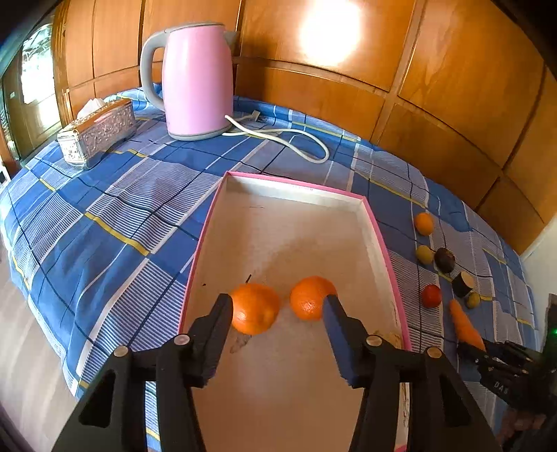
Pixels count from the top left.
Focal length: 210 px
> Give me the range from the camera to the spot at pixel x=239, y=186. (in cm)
26.4 cm.
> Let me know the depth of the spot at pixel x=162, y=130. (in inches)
15.3 in.
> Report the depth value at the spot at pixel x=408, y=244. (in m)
0.283 m.
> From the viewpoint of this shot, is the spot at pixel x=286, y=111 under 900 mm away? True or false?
True.
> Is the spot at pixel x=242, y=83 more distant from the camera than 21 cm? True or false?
True.
